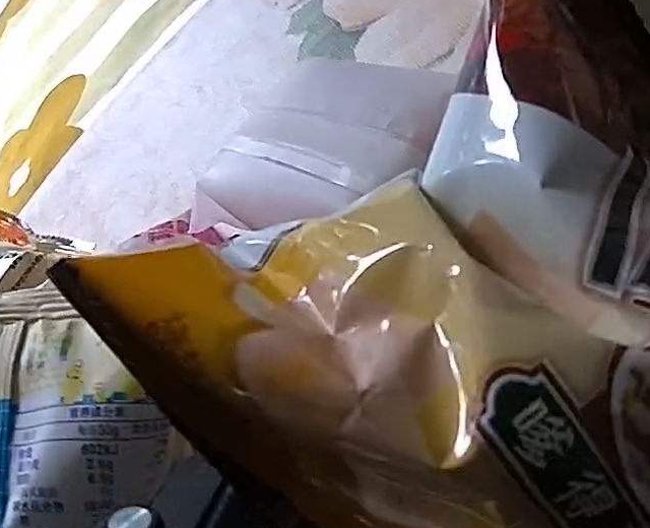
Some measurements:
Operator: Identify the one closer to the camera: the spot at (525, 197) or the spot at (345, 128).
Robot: spot at (525, 197)
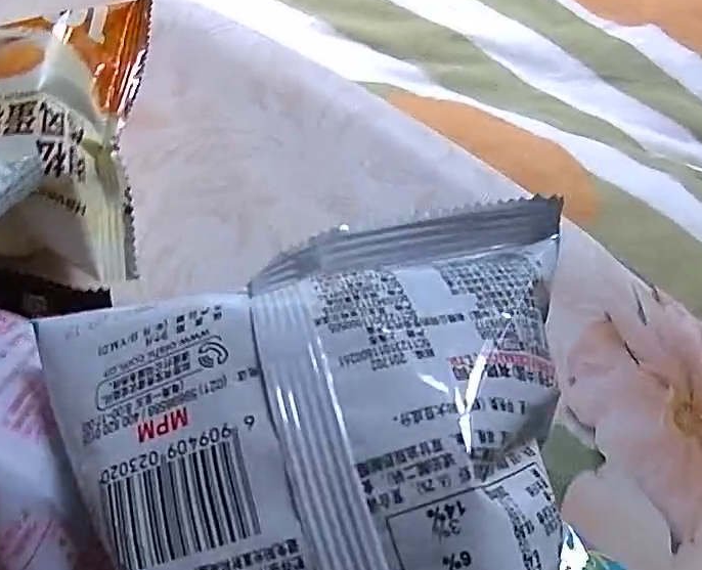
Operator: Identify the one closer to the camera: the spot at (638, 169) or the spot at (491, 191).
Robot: spot at (491, 191)
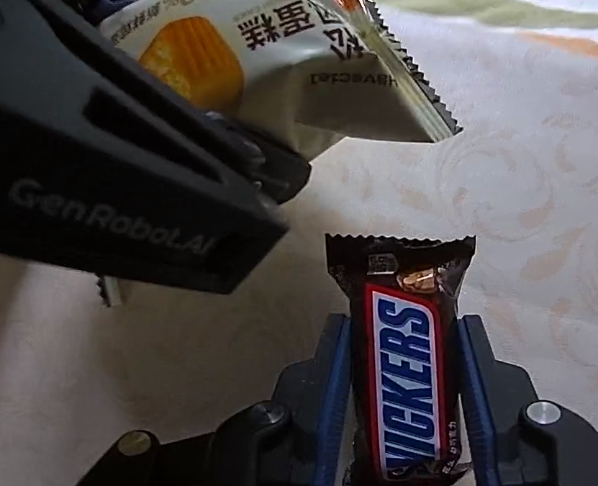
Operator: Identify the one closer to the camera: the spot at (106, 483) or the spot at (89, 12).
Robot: spot at (106, 483)
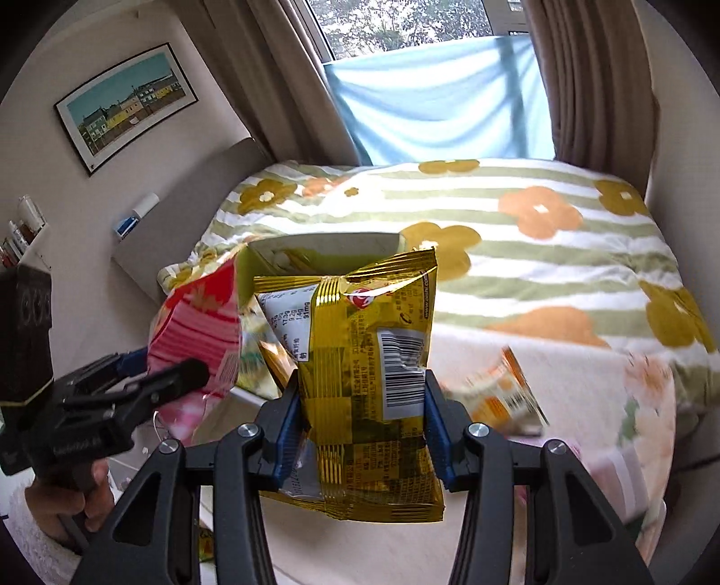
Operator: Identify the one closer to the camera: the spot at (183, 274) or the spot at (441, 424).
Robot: spot at (441, 424)
